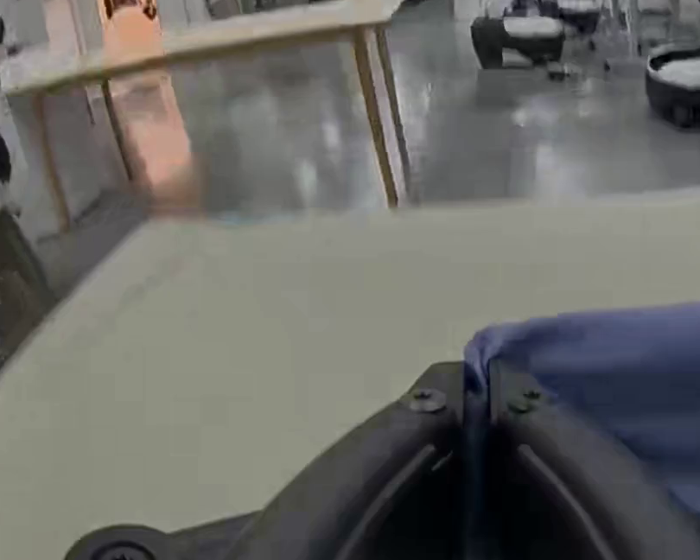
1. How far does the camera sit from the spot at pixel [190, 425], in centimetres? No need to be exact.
about 63 centimetres
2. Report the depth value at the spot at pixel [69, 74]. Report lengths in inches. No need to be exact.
about 68 inches
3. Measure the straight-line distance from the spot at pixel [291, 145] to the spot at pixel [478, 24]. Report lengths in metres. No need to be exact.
about 1.70 metres
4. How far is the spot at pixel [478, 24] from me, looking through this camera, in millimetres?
about 3167 millimetres
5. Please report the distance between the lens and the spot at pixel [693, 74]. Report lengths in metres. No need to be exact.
about 1.76 metres
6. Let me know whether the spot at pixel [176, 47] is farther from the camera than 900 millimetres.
yes
